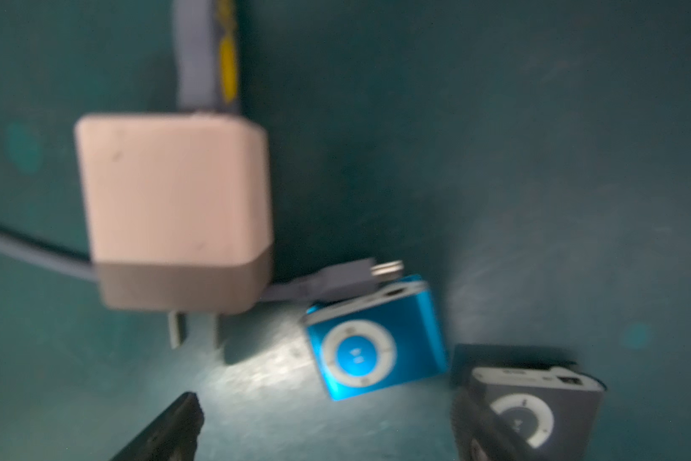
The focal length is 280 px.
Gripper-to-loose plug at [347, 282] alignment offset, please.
Right: 7 mm, then up: 38 mm.
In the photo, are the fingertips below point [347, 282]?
Yes.
